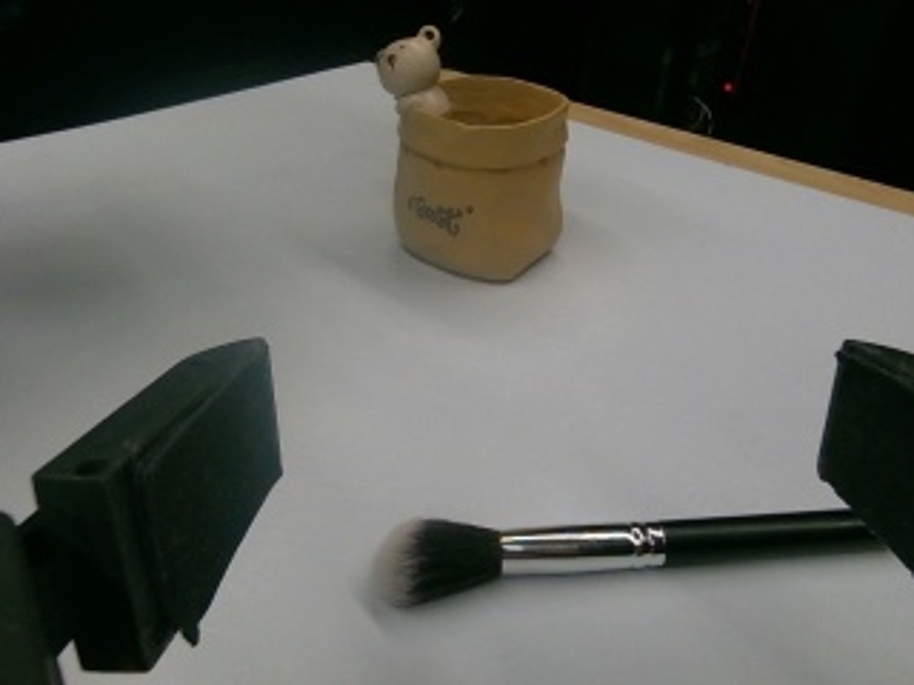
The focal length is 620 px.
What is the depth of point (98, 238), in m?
0.34
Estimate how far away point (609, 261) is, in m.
0.32
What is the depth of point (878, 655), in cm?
15.8
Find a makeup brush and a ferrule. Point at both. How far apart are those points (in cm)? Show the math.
Makeup brush: at (441, 557), depth ≈ 16.3 cm
Ferrule: at (626, 546), depth ≈ 16.9 cm
Difference across the image ≈ 5.0 cm
Depth difference = 16.9 − 16.3 = 0.6 cm
Distance = √(difference across the image² + depth difference²) = √(5.0² + 0.6²) = 5.0 cm
